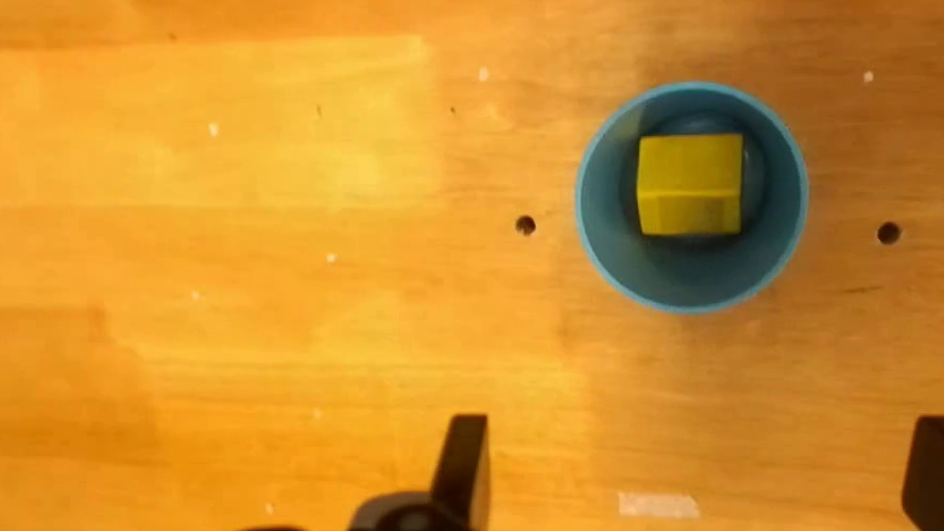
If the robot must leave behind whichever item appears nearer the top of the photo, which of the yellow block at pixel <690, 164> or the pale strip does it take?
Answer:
The pale strip
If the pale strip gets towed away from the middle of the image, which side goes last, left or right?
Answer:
Left
